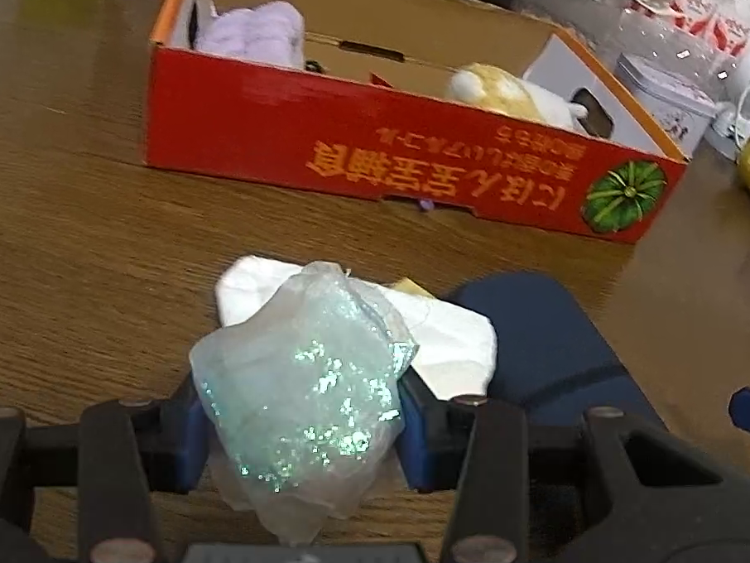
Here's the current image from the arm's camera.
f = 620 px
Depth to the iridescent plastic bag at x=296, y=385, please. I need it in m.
0.123 m.
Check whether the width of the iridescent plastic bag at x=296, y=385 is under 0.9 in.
No.
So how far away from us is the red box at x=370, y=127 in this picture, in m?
0.308 m.
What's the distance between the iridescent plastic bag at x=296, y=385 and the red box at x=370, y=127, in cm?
20.5 cm.
